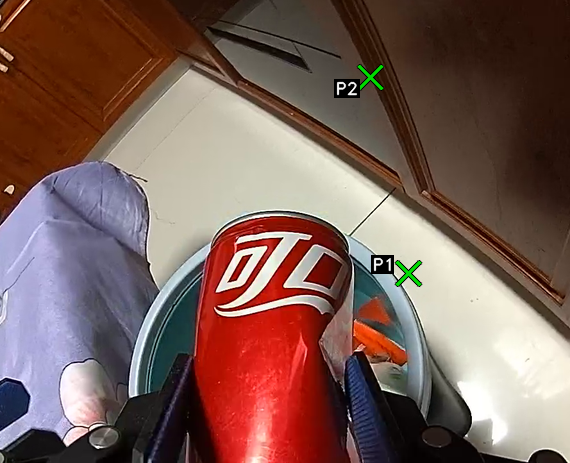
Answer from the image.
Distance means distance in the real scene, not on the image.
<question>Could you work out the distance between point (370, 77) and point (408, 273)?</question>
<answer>~390 millimeters</answer>
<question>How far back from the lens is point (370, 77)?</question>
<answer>~401 millimeters</answer>
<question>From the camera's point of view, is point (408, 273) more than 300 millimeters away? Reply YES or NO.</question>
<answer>YES</answer>
